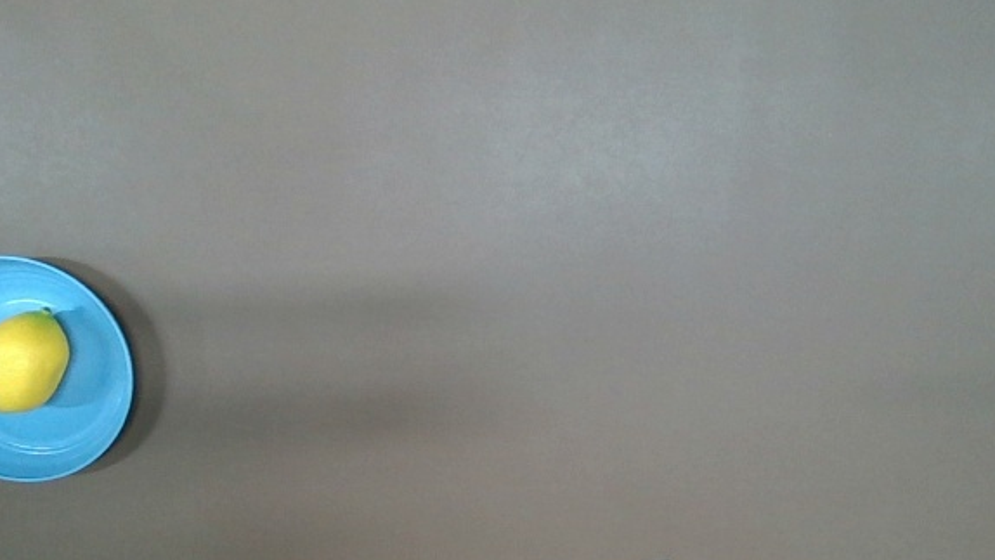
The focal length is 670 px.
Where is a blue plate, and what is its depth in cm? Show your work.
Position in the image: (56, 439)
Edge pixels: (32, 260), (32, 481)
Size in pixels = 481 − 260 = 221 px
True size ≈ 19.5 cm
Distance from the camera = focal length × true size / size in pixels = 670 × 19.5 / 221 = 59.1 cm
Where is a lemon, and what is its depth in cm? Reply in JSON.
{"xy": [21, 359], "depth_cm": 53.1}
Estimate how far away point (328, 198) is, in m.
0.571
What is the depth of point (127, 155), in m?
0.563
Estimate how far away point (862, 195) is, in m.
0.576
